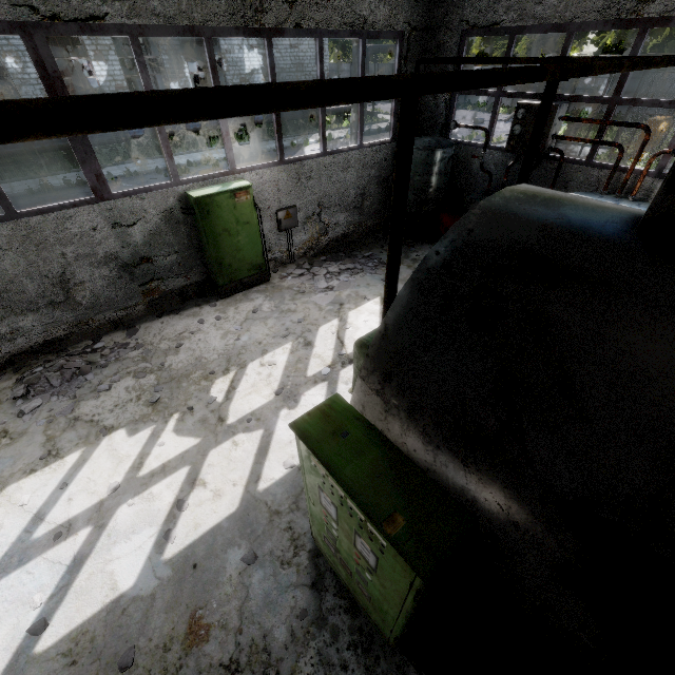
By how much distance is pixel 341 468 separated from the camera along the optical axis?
2.34 metres

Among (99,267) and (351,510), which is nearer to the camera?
(351,510)

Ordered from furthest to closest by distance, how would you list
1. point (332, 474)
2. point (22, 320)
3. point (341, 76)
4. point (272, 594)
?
point (341, 76), point (22, 320), point (272, 594), point (332, 474)

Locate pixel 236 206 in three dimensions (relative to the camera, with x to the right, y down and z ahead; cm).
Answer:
(-226, -295, 758)

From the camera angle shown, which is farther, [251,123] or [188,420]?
[251,123]

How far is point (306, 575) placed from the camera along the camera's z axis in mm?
3955

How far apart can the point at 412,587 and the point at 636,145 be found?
24397 mm

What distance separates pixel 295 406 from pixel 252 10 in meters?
7.49

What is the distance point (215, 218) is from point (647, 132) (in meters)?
8.92

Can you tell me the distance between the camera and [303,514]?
14.7ft

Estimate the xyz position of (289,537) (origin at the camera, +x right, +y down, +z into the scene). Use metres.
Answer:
(-0.61, 2.53, 4.27)

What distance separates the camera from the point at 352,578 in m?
3.30

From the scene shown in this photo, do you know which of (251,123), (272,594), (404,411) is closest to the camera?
(404,411)

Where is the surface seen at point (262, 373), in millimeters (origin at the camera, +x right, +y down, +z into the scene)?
(-1446, 698, 6473)

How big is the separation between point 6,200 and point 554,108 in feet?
35.4

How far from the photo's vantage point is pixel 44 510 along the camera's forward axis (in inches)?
180

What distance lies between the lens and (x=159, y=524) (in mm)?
4410

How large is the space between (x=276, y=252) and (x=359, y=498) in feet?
27.0

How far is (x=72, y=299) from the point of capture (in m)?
6.81

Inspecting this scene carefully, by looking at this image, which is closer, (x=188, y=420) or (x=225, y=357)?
(x=188, y=420)

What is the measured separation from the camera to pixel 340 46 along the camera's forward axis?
178 feet

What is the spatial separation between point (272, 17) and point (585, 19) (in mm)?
6289

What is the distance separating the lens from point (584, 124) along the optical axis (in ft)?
82.7
